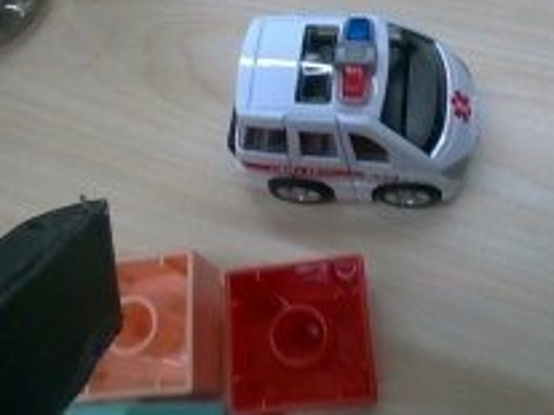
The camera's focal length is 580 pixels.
the spot at pixel (509,261) z-depth	14 cm
the white toy ambulance at (351,111) depth value	13 cm
estimated 3D distance, the spot at pixel (464,368) to the red brick at (301,333)	4 cm
